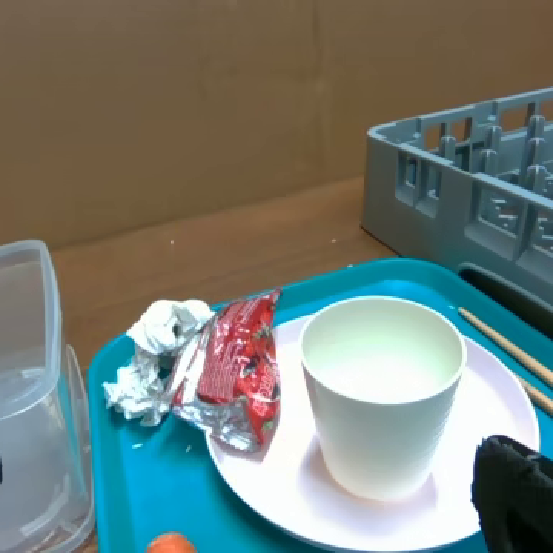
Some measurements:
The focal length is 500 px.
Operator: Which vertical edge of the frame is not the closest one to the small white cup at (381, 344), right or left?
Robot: left
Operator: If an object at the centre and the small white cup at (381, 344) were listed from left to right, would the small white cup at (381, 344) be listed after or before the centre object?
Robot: after
